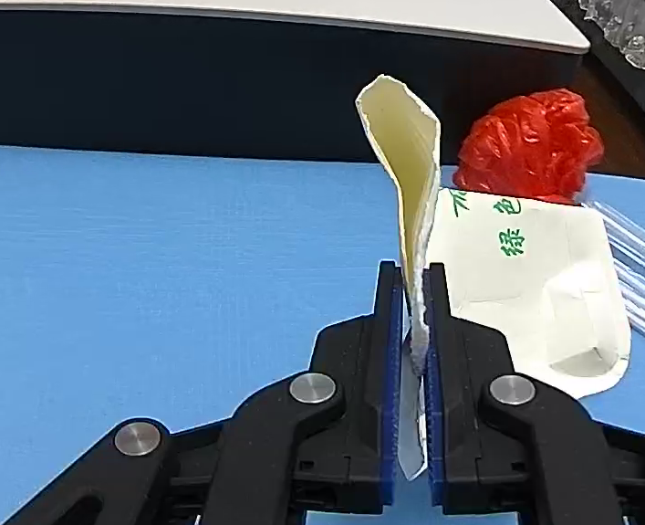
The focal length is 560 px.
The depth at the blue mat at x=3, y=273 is twenty-six centimetres.
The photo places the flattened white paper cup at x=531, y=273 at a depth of nineteen centimetres.
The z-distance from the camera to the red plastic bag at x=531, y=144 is twenty-eight centimetres.
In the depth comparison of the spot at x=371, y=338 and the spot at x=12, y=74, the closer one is the spot at x=371, y=338.
